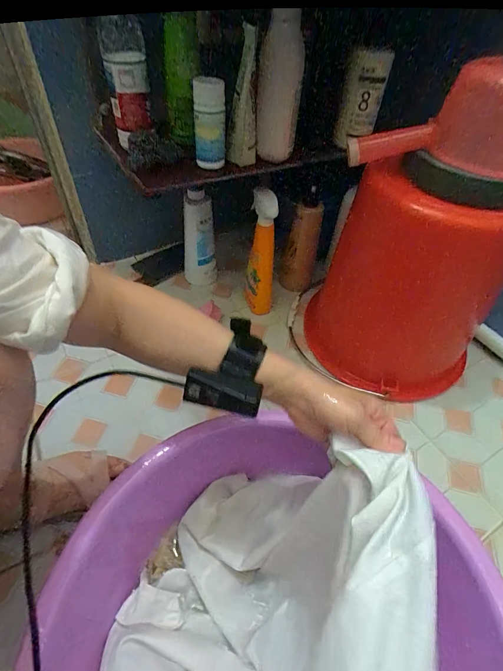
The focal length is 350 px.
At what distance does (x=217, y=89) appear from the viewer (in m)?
0.51

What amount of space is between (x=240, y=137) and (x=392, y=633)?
2.148 feet

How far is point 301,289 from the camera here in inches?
35.86

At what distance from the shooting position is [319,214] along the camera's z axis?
71.1cm

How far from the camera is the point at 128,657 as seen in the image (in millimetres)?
354

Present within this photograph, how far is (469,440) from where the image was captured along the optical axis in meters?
0.65

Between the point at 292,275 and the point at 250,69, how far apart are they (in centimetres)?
47.8

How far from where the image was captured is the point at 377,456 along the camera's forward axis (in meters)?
0.31

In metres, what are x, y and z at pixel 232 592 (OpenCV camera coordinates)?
(-0.024, 0.328, 0.447)

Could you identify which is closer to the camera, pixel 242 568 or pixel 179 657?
pixel 179 657

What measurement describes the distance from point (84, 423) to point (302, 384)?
0.46 m

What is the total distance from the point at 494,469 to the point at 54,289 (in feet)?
2.38

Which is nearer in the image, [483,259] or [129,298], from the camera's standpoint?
[129,298]

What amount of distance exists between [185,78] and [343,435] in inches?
21.36

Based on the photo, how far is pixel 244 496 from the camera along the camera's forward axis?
491 millimetres

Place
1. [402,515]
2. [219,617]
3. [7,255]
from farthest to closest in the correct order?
[219,617] > [402,515] > [7,255]

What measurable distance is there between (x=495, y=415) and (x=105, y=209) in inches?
36.30

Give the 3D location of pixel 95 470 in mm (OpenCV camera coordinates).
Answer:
(-230, 199, 515)

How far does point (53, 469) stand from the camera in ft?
1.68

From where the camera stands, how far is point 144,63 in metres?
0.52

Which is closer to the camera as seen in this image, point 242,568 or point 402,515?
point 402,515

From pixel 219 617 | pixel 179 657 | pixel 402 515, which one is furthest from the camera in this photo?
pixel 219 617

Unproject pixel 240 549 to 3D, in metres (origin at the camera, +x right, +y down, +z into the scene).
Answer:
(-0.015, 0.275, 0.450)
